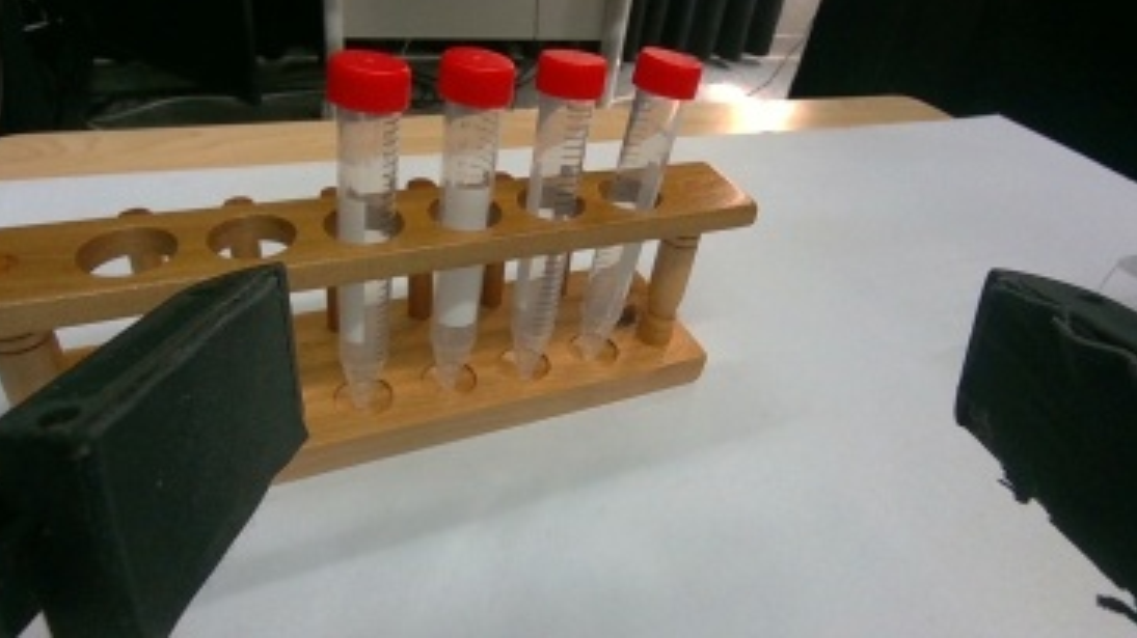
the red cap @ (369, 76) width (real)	0.8 inches
